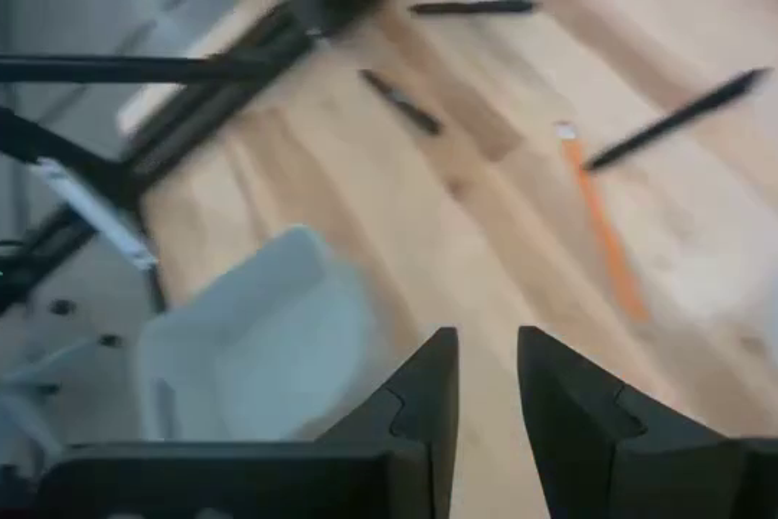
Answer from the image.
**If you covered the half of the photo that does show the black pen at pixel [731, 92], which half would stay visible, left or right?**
Left.

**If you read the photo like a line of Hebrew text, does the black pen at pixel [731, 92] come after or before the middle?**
Before.

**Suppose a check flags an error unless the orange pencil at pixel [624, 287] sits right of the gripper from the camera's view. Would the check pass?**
Yes.

